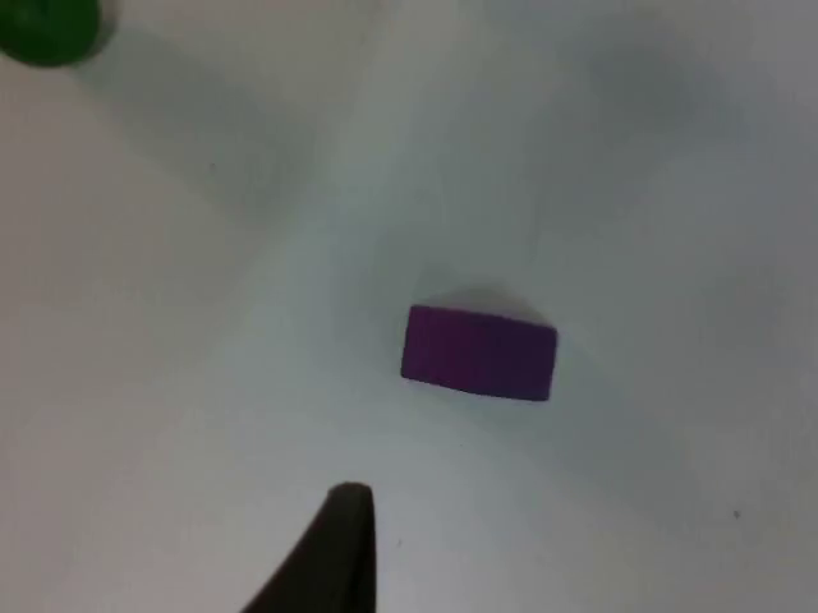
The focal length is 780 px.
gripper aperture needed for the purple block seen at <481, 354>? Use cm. roughly 2.8cm
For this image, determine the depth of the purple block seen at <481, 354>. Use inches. roughly 10.8in
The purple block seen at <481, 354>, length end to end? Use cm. roughly 5.7cm
